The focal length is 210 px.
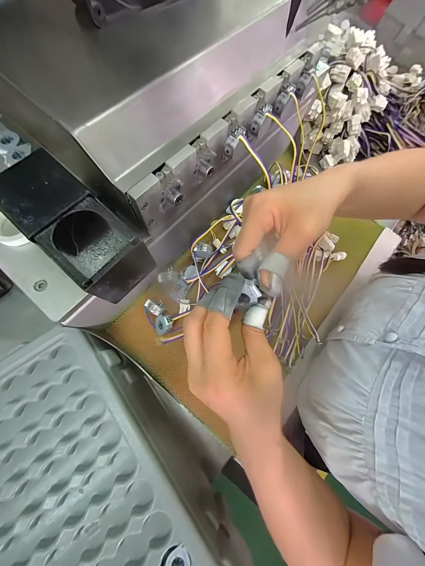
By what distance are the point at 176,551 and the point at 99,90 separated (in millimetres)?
507

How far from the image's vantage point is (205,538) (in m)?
0.21

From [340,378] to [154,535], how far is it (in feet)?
0.86

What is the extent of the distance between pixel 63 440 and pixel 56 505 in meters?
0.06

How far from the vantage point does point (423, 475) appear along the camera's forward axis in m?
0.13

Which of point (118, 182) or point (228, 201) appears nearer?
point (118, 182)

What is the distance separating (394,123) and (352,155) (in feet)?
0.36

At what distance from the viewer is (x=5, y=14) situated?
0.587ft

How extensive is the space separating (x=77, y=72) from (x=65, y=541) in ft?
1.62

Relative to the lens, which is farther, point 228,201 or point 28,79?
point 228,201

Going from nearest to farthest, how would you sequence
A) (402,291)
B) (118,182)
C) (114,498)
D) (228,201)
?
(118,182) → (402,291) → (114,498) → (228,201)

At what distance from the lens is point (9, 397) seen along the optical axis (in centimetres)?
24.9

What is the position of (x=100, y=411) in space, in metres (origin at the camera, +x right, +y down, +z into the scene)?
(-0.137, 0.157, 0.253)

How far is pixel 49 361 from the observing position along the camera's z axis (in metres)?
0.27

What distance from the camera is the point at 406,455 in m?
0.14

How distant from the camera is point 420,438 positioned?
0.456 ft

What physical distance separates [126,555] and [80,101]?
49.7 centimetres

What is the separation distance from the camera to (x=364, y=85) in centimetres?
41.0

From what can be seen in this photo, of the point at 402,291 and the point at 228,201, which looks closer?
the point at 402,291

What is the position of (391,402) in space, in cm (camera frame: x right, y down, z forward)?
(14.0, 9.4, 16.1)

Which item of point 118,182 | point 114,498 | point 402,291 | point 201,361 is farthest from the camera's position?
point 114,498

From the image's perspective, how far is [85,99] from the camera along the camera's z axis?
0.777 feet

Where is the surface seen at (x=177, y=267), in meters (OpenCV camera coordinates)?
(-0.056, -0.024, 0.327)
